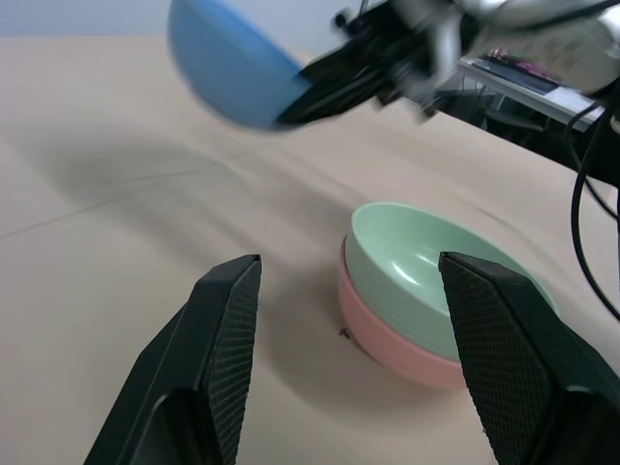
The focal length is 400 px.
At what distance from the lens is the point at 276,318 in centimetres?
26.1

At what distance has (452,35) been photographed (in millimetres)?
245

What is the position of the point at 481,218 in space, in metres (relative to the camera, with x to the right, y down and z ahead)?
(0.197, -0.016, 0.452)

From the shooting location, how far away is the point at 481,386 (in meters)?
0.077

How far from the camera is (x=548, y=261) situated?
1.344 ft

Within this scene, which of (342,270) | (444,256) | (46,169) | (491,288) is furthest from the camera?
(46,169)

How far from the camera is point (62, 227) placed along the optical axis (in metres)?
0.286

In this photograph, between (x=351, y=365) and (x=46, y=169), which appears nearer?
(x=351, y=365)

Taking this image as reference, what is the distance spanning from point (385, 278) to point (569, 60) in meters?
0.227

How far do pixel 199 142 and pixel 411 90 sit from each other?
10.27 inches

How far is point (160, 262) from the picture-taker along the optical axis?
280mm

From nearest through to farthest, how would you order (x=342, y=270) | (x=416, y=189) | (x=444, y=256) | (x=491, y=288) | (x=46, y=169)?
1. (x=491, y=288)
2. (x=444, y=256)
3. (x=342, y=270)
4. (x=46, y=169)
5. (x=416, y=189)

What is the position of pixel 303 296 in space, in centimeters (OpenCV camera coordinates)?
(-0.5, 4.5, 28.2)

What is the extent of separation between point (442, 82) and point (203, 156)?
0.253 meters

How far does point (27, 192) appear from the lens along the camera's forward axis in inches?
12.12

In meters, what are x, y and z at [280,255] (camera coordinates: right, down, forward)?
(-0.023, 0.018, 0.313)

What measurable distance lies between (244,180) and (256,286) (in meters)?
0.306

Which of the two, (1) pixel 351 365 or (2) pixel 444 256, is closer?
(2) pixel 444 256

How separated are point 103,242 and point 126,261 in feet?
0.086

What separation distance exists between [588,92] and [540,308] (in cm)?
31.7

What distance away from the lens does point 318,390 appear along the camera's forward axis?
8.90 inches

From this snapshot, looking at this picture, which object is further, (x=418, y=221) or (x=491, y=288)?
(x=418, y=221)

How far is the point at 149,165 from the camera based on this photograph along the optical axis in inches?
14.70
